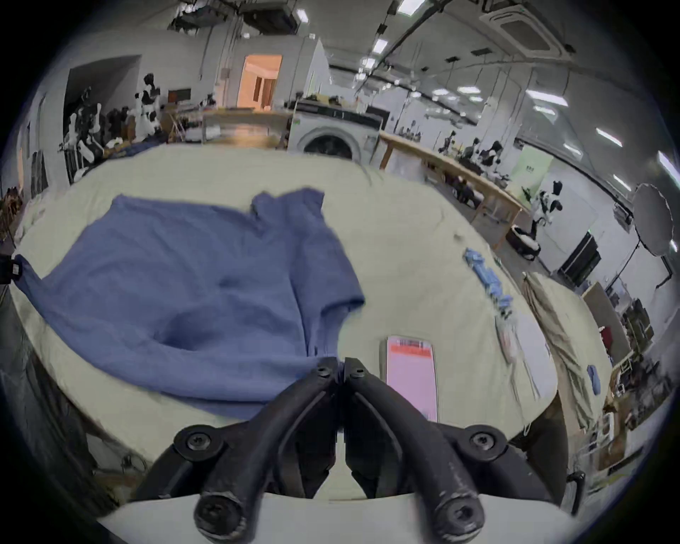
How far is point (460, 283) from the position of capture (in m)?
0.404

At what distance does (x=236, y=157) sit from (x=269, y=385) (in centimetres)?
81.9

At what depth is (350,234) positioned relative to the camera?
41.5cm

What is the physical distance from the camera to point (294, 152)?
838 millimetres

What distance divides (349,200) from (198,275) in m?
0.428

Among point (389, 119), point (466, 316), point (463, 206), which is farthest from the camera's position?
point (389, 119)

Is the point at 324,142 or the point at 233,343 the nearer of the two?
the point at 233,343

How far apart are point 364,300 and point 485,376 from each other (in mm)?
248

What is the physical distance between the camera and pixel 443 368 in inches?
9.65

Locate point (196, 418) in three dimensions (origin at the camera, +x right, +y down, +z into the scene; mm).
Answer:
(-146, 149, 133)

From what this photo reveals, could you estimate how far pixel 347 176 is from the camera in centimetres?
69.5

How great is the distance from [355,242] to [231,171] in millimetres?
476

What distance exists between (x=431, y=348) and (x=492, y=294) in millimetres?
303

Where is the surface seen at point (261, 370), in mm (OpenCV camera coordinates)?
(-80, 102, 182)

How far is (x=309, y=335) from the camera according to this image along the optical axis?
0.226 metres

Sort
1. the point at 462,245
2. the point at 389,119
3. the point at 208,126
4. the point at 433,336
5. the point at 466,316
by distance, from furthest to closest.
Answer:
1. the point at 389,119
2. the point at 208,126
3. the point at 462,245
4. the point at 466,316
5. the point at 433,336

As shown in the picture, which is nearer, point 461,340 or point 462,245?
point 461,340

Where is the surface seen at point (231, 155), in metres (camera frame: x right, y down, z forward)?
(-0.445, -0.480, 0.659)

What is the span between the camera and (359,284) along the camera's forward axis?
294 mm

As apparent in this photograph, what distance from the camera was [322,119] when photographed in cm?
105.5

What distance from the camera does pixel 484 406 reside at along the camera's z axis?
208 millimetres

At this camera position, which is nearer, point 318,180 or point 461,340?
point 461,340

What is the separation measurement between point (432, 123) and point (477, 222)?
17.216 feet
